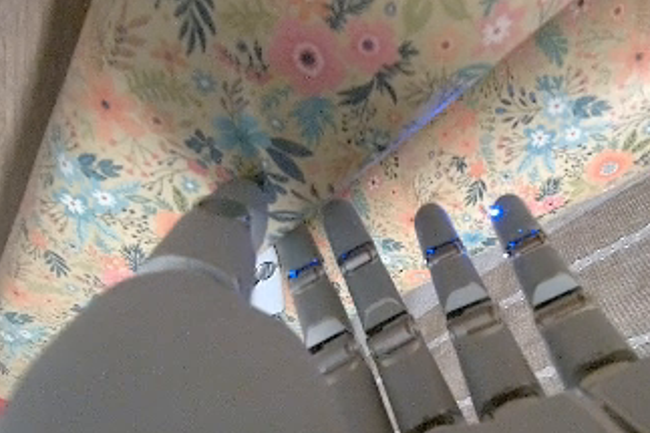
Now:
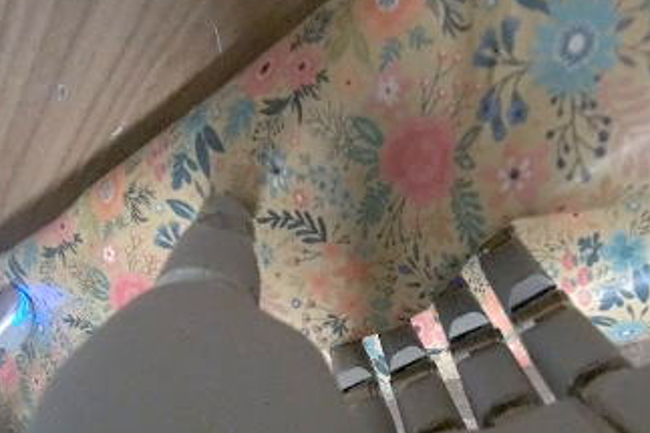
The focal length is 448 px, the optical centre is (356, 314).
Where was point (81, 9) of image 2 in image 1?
out of view
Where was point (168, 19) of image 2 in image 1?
out of view
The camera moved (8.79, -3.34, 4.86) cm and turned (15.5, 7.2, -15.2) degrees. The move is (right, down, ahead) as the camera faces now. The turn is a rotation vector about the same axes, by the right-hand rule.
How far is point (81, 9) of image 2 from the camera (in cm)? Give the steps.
In image 1: out of view, so can't triangulate
Estimated depth ≈ 11.7 cm
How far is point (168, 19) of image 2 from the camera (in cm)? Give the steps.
In image 1: out of view, so can't triangulate
Estimated depth ≈ 12.0 cm
